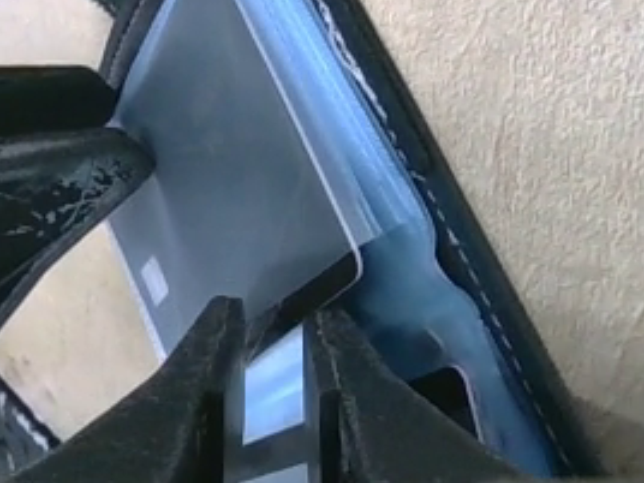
From the viewpoint of this photo, the spot at pixel (10, 123) is 17.3 cm away.
Of the spot at pixel (474, 325) and the spot at pixel (44, 359), the more distant from the viewpoint is the spot at pixel (44, 359).
Of the spot at pixel (56, 320) and the spot at pixel (443, 378), the shallower in depth is the spot at pixel (443, 378).
Relative to the camera, the spot at pixel (325, 356) sits at a depth of 11.6 cm.
Seen from the camera, the spot at pixel (570, 97) lies at a depth of 10.3 cm.
